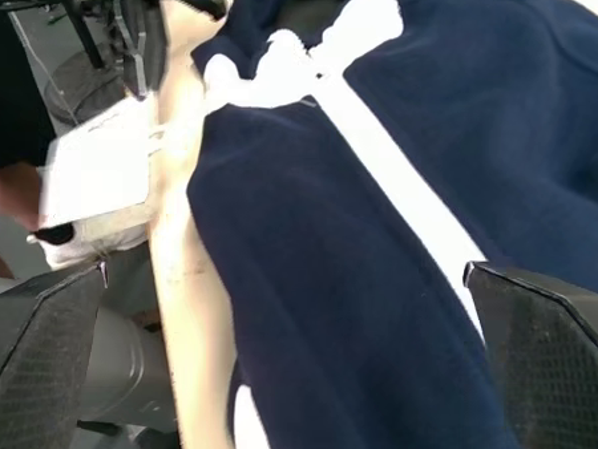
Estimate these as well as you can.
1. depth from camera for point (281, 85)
27.4 centimeters
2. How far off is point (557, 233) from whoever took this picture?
19.4 centimeters
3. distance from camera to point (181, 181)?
27.8 centimeters
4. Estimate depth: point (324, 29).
30.2 centimeters
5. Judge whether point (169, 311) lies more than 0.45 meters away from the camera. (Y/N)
N
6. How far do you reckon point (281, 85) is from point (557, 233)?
14.9 centimeters
